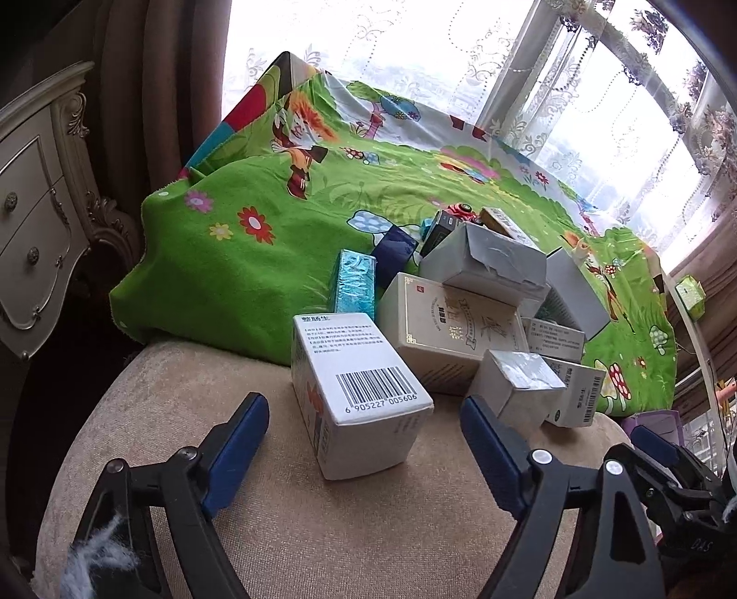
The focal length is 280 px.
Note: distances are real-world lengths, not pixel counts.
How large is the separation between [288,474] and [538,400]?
12.3 centimetres

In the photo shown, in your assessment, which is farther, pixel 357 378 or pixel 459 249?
pixel 459 249

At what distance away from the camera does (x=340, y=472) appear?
0.103 metres

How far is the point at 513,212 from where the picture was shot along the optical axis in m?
0.421

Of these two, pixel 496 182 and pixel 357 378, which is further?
pixel 496 182

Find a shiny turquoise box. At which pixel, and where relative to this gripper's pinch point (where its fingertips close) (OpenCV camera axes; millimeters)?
[353,282], offset (-6, -58, 50)

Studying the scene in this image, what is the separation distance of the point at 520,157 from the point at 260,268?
715 millimetres

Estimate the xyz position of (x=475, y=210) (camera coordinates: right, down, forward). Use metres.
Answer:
(0.163, -0.158, 0.369)

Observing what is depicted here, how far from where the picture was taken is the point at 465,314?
162 millimetres

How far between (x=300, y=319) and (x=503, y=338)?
12.1cm

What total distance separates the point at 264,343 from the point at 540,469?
0.525ft

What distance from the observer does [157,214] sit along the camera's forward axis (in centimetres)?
16.3

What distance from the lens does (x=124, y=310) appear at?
0.177 meters

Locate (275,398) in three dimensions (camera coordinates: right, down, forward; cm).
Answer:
(-4.6, 4.1, 13.9)

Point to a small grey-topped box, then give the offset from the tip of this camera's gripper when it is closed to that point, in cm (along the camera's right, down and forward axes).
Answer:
(518, 383), offset (7.3, -0.5, -1.4)

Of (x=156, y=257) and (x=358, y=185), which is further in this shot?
(x=358, y=185)

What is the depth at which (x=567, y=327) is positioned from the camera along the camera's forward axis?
180 millimetres

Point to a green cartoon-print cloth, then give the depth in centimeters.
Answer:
(258, 258), 18.6 centimeters

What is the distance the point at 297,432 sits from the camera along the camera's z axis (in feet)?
0.404

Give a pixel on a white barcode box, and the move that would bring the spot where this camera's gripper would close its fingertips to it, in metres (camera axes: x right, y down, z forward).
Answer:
[364, 392], offset (0.001, -0.008, -0.030)

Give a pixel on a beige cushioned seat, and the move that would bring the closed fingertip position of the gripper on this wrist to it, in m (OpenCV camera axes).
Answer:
[277, 530], offset (-0.032, 0.045, -0.049)

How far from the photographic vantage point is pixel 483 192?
43.1cm
